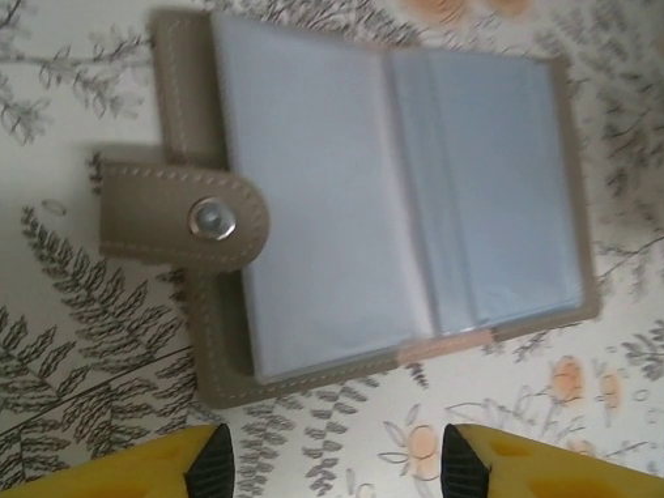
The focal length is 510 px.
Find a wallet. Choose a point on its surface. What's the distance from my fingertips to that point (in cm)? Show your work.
Where the fingertips would meet: pixel (338, 448), depth: about 9.4 cm
Wallet: pixel (369, 208), depth: about 15.2 cm
Forward = object depth - fingertip depth = 15.2 - 9.4 = 5.8 cm
Right of the fingertips: about 1.0 cm
Down from the fingertips: about -5.0 cm
Straight-line distance = sqrt(forward^2 + right^2 + down^2) = sqrt(5.8^2 + 1.0^2 + (-5.0)^2) = 7.7 cm
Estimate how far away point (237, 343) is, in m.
0.128
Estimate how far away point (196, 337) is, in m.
0.126
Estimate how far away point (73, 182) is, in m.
0.119
